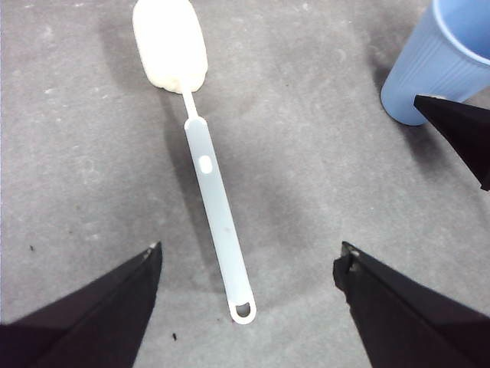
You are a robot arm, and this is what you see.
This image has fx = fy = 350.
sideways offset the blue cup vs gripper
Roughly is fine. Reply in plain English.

14 cm to the right to line up with the blue cup.

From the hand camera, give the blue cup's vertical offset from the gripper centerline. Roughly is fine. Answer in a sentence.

It's 7 cm up.

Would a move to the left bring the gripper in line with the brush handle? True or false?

True

